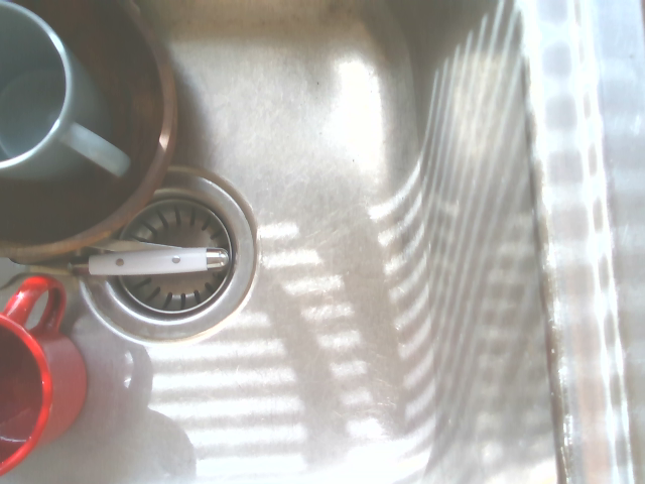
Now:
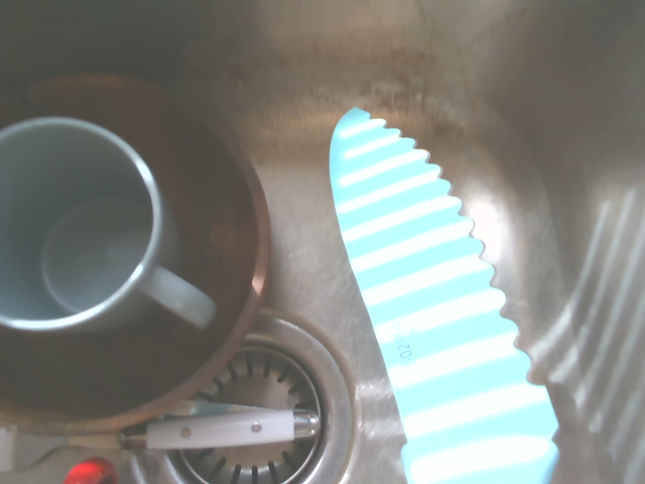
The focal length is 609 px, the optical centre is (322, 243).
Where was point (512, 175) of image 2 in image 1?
[393, 50]
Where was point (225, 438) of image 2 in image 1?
[151, 266]
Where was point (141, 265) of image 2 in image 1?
[58, 120]
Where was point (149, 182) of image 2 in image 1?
[61, 50]
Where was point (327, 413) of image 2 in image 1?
[235, 251]
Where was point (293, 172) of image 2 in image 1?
[206, 49]
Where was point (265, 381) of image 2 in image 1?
[192, 229]
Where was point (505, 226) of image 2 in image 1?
[385, 95]
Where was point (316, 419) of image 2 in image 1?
[226, 255]
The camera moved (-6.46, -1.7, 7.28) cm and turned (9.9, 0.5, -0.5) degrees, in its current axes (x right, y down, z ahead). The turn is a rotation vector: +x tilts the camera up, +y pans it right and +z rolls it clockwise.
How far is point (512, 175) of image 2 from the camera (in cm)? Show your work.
Same point in image 1: (393, 50)
Lens distortion: small
Without the rotation = (393, 50) rotated by (-9.9, -0.5, 0.5) degrees = (386, 162)
Parallax in x = 386 − 512 = -126 px
Pixels from centre = 386 − 322 = 64 px
Depth = (focal length × move right − pixels from centre × move ahead) ÷ parallax = (609 × (-6.46) − 64 × 7.28) ÷ (-126) = (-3934.14 − 465.92) ÷ (-126) = -4400.06 ÷ (-126) = 34.9 cm
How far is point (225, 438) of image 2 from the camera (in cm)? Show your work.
Same point in image 1: (151, 266)
Lens distortion: small
Without the rotation = (151, 266) rotated by (-9.9, -0.5, 0.5) degrees = (141, 372)
Parallax in x = 141 − 225 = -84 px
Pixels from centre = 141 − 322 = -181 px
Depth = (focal length × move right − pixels from centre × move ahead) ÷ parallax = (609 × (-6.46) − (-181) × 7.28) ÷ (-84) = (-3934.14 − (-1317.68)) ÷ (-84) = -2616.46 ÷ (-84) = 31.1 cm
